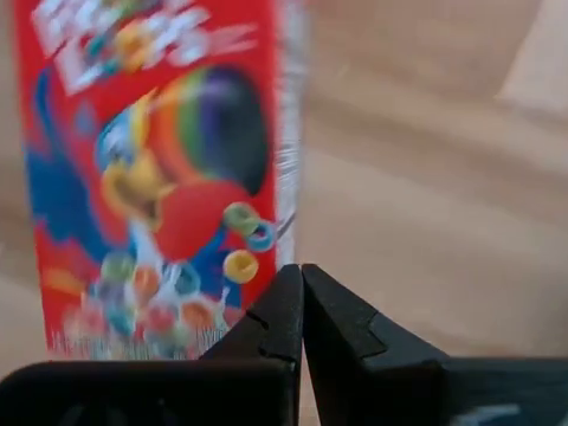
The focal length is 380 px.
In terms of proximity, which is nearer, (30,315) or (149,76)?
(149,76)

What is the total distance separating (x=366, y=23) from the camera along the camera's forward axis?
0.125 metres

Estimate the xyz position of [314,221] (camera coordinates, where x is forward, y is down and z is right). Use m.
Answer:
(0.140, 0.003, 0.011)

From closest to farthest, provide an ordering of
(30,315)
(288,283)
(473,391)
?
(473,391), (288,283), (30,315)

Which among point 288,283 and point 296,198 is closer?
point 288,283

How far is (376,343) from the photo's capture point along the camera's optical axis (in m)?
0.063

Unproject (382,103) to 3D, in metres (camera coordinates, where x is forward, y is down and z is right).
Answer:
(0.129, -0.036, 0.033)

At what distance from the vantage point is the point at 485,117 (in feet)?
0.409

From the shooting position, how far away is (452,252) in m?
0.133

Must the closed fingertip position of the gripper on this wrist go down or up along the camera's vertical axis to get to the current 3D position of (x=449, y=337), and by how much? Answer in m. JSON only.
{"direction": "down", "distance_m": 0.026}

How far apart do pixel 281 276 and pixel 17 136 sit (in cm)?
13.3

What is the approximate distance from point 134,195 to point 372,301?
92 millimetres

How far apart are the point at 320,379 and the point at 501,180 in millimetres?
90

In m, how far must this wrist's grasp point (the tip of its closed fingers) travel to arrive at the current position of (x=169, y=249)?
0.051

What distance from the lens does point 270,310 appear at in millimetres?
75

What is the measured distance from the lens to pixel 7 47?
0.147 metres

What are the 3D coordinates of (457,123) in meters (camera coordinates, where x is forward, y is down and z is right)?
(0.126, -0.029, 0.056)

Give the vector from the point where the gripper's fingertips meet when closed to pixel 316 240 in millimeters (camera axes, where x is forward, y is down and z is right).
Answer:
(32, -9, 6)

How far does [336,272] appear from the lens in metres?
0.142

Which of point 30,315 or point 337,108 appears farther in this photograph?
point 30,315

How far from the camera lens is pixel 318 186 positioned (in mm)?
137

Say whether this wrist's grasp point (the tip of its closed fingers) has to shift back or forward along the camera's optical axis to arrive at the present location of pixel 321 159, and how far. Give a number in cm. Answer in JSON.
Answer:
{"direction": "forward", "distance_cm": 2.6}

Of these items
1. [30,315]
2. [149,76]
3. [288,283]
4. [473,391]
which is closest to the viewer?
[473,391]

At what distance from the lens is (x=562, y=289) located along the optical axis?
5.11 inches

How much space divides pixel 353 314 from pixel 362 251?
66 millimetres

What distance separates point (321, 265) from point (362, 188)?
0.032 meters

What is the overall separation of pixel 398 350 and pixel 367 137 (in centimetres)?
8.6
